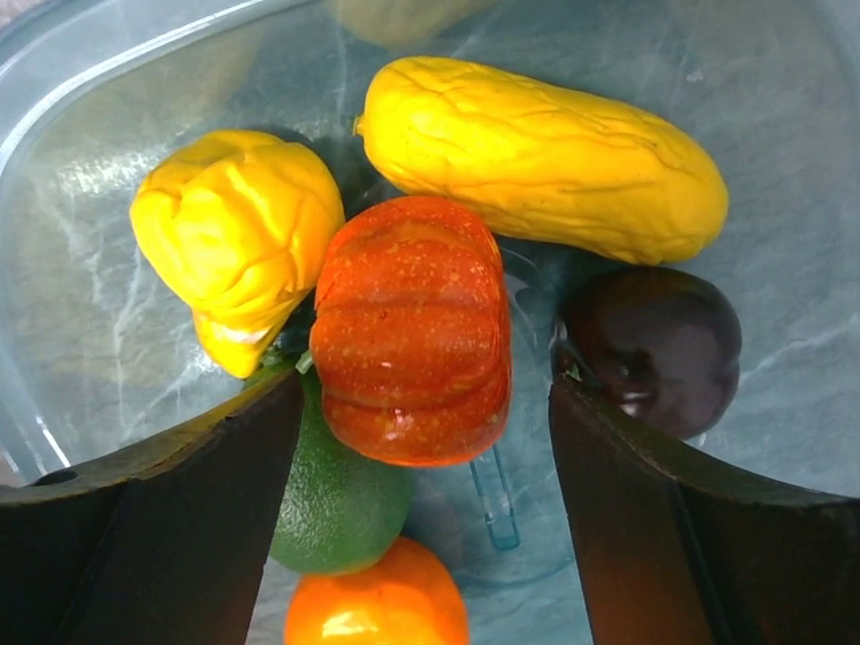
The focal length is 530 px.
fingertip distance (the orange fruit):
111 millimeters.
